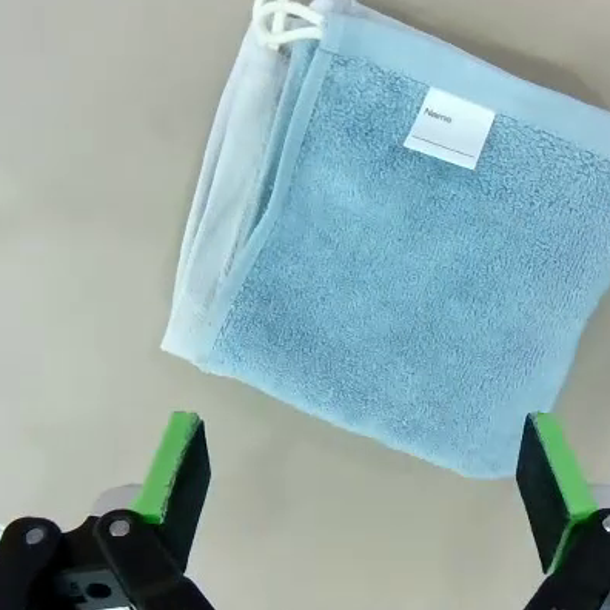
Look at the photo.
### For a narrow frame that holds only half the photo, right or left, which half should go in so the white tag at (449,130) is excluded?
Left.

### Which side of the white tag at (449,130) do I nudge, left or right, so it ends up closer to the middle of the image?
Right.

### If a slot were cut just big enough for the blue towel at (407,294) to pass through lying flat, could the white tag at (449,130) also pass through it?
Yes.

